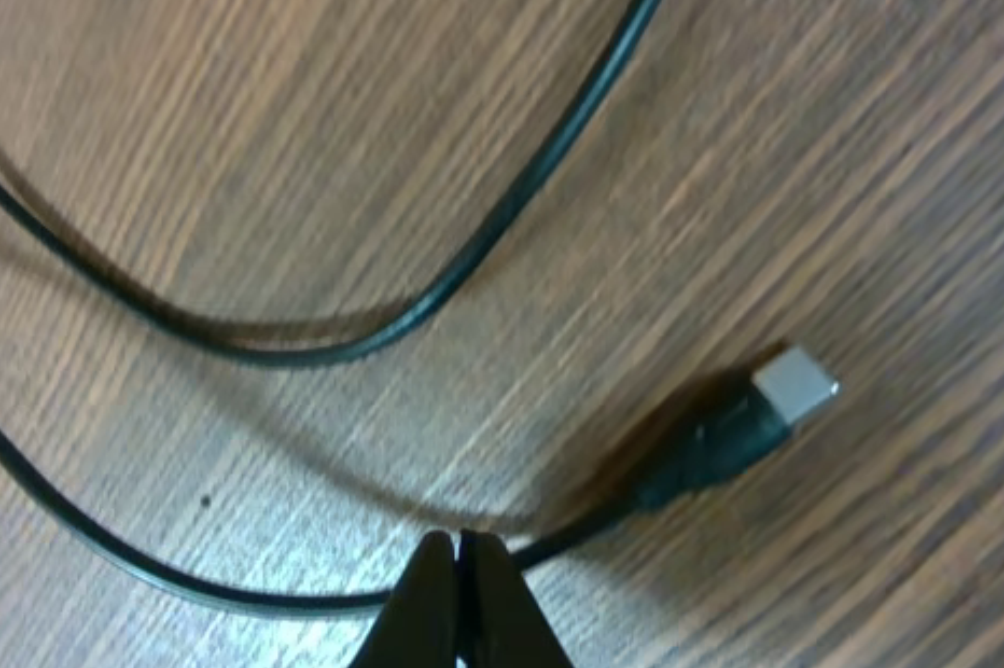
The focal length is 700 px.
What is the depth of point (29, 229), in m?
0.151
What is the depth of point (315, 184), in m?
0.122
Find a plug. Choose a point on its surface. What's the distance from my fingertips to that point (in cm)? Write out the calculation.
Where the fingertips would meet: pixel (463, 564), depth ≈ 9.5 cm
Plug: pixel (737, 421), depth ≈ 9.3 cm
Forward = object depth − fingertip depth = 9.3 − 9.5 = -0.2 cm
Right of the fingertips ≈ 3.7 cm
Down from the fingertips ≈ -2.0 cm
Distance = √(forward² + right² + down²) = √((-0.2)² + 3.7² + (-2.0)²) = 4.2 cm
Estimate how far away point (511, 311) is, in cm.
10.8
